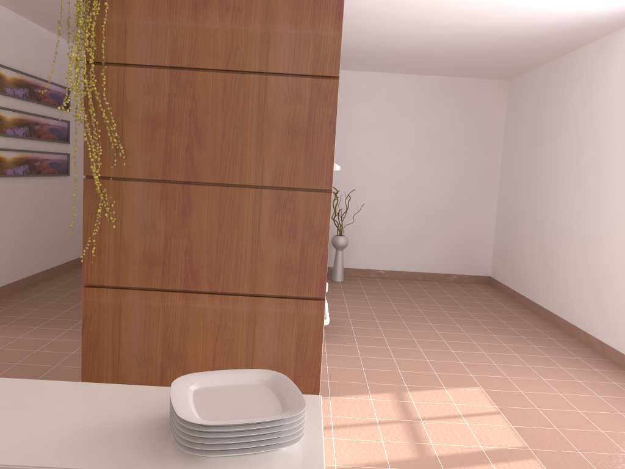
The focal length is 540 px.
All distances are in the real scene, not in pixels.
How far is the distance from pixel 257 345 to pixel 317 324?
9.4 inches

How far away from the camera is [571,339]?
4.53 metres

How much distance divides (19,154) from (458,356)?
4.20 meters

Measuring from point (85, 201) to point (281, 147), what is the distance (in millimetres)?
739

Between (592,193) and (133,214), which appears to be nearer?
(133,214)

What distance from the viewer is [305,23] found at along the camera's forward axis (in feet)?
6.20

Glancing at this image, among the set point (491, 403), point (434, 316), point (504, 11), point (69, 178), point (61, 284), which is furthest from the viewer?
point (69, 178)

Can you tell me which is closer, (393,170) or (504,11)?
(504,11)

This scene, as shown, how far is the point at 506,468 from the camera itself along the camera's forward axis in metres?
2.43

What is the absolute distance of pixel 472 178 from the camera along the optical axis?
21.8 feet

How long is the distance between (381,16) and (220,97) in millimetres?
2747

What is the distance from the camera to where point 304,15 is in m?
1.89

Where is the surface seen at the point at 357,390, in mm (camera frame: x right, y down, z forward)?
(265, 922, 3199)

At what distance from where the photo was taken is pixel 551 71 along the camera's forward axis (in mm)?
5368

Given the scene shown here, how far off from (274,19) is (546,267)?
424cm

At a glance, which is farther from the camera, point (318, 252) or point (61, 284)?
point (61, 284)

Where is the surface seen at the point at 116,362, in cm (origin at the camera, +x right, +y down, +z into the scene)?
(-73, 48, 203)

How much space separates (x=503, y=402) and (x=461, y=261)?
3755 millimetres

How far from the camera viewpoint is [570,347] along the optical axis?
4.32 metres

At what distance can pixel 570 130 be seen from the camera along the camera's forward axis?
16.1ft

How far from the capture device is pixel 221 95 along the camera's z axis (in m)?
1.92

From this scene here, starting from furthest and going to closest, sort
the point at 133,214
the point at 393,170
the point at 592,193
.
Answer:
the point at 393,170 > the point at 592,193 > the point at 133,214

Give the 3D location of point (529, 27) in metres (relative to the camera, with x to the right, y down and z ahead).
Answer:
(1.71, -1.63, 4.27)
